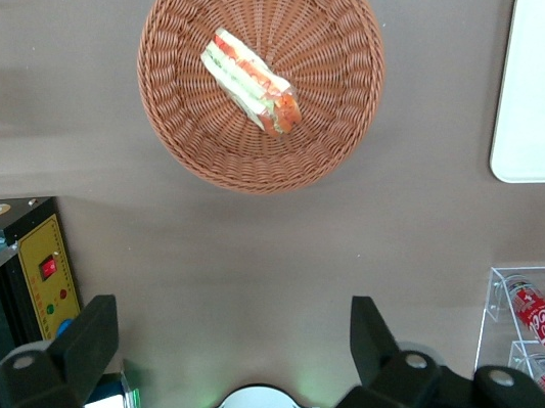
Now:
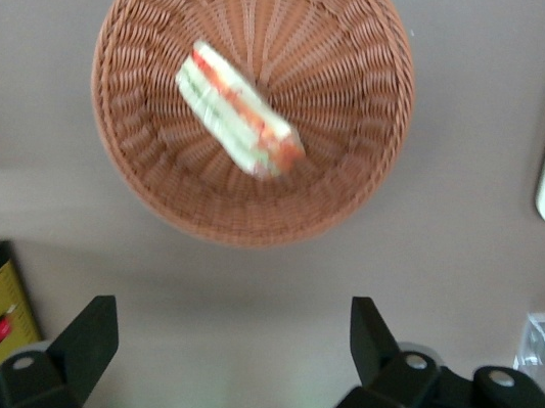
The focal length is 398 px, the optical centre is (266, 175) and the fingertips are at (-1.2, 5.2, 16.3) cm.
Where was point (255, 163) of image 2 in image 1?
[263, 110]
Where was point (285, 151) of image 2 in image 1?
[286, 104]
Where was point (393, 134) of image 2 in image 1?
[369, 100]
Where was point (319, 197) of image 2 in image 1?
[312, 154]
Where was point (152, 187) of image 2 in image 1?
[180, 142]
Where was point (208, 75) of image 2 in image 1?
[227, 51]
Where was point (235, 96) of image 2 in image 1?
[248, 64]
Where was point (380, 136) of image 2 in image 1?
[360, 103]
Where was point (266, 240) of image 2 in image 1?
[270, 186]
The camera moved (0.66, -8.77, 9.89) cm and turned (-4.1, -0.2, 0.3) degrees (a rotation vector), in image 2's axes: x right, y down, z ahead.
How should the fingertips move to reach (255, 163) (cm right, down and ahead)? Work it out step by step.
Match in image 1: (263, 110)
Lens distortion: small
Corrected for the turn = (263, 110) rotated by (4.1, 0.2, -0.3) degrees = (264, 80)
Parallax in y = 80 - 163 = -83 px
Pixels from centre = 80 - 175 = -95 px
Depth = (focal length × move down - pixels from centre × move ahead) / parallax = (398 × (-8.77) - (-95) × 9.89) / (-83) = (-3490.46 - (-939.55)) / (-83) = -2550.91 / (-83) = 30.7 cm
Right of the camera = (x - centre x) × depth / focal length = (255 - 266) × 30.7 / 398 = -0.8 cm
Down from the camera = (y - centre y) × depth / focal length = (163 - 175) × 30.7 / 398 = -0.9 cm
Offset = (right, down, depth) - fingertips = (-0.8, -0.9, 30.7) - (-1.2, 5.2, 16.3) = (0.4, -6.1, 14.4) cm
Between the fingers? no
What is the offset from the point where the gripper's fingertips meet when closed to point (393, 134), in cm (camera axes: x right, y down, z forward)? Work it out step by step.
Match in image 1: (369, 100)
Lens distortion: small
Corrected for the turn = (369, 100) rotated by (4.1, 0.2, -0.3) degrees = (372, 69)
Parallax in y = 69 - 134 = -65 px
Pixels from centre = 69 - 175 = -106 px
Depth = (focal length × move down - pixels from centre × move ahead) / parallax = (398 × (-8.77) - (-106) × 9.89) / (-65) = (-3490.46 - (-1048.34)) / (-65) = -2442.12 / (-65) = 37.6 cm
Right of the camera = (x - centre x) × depth / focal length = (393 - 266) × 37.6 / 398 = 12.0 cm
Down from the camera = (y - centre y) × depth / focal length = (134 - 175) × 37.6 / 398 = -3.9 cm
Offset = (right, down, depth) - fingertips = (12.0, -3.9, 37.6) - (-1.2, 5.2, 16.3) = (13.2, -9.1, 21.3) cm
Between the fingers? no
